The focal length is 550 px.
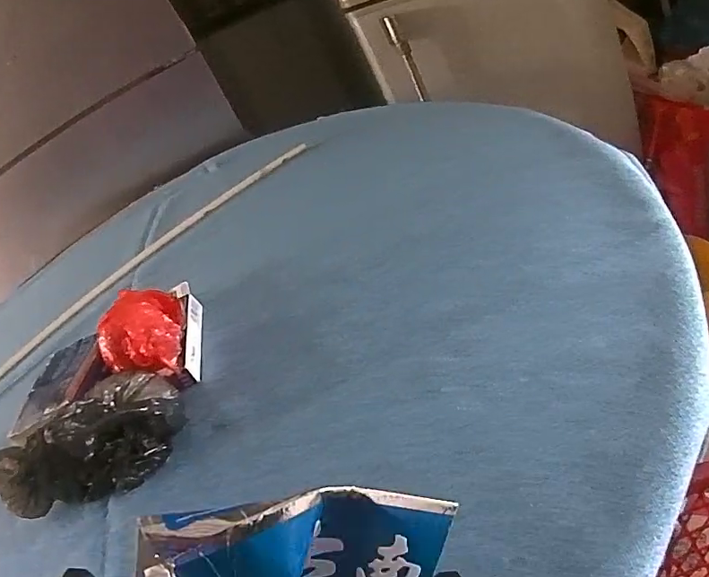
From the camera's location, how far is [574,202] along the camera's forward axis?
35.0cm

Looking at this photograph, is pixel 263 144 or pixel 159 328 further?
pixel 263 144

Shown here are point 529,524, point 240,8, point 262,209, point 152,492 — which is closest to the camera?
point 529,524

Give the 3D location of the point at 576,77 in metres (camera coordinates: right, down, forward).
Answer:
(0.430, -0.420, 0.947)

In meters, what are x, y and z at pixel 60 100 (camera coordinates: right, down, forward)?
(-0.447, -0.331, 0.771)

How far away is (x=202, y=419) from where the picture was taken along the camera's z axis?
296 mm

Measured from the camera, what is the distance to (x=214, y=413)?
29.7 cm

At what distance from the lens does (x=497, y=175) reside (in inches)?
16.50

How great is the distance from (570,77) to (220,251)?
798 millimetres

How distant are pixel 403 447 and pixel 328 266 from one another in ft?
0.602

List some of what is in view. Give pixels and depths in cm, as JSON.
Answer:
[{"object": "red bag", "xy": [140, 331], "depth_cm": 29.2}, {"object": "black bag", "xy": [95, 443], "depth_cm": 25.0}]

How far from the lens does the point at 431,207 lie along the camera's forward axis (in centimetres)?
40.8

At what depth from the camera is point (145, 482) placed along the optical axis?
267 millimetres

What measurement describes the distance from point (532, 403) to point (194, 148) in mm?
773

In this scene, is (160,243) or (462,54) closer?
(160,243)

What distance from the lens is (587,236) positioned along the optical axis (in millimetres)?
314

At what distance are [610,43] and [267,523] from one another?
112.3cm

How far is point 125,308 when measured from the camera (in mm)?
307
